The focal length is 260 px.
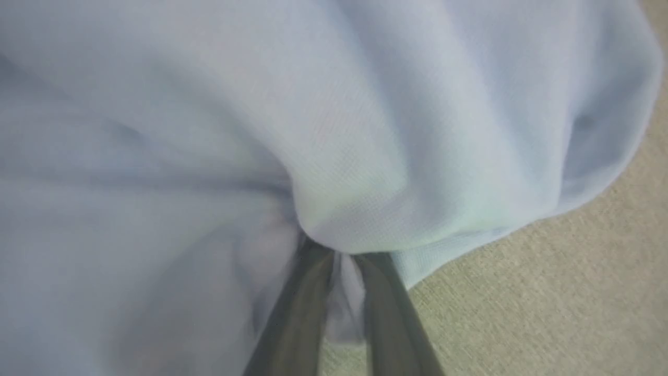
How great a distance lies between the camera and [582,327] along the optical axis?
0.13 m

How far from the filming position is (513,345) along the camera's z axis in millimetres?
117

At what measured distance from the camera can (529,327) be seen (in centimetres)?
11.8

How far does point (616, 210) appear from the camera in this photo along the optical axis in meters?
0.13

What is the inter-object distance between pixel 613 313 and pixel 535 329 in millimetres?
57

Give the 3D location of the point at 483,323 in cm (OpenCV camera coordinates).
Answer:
(6.6, 6.1, 11.3)

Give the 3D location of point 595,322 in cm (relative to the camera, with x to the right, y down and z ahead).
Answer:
(13.5, 7.1, 12.8)

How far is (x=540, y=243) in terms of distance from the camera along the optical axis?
11.8 cm

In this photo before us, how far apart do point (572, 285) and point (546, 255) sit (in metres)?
0.03

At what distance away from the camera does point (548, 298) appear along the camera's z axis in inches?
4.75

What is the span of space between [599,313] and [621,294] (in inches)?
0.75

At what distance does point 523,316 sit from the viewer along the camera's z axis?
4.63 inches

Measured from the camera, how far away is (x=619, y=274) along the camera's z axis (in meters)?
0.13

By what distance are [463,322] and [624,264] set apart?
10.4 cm

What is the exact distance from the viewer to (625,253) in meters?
0.13

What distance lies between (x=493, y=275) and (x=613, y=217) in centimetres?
7.9

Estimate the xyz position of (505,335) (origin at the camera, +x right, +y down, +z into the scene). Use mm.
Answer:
(78, 68, 116)
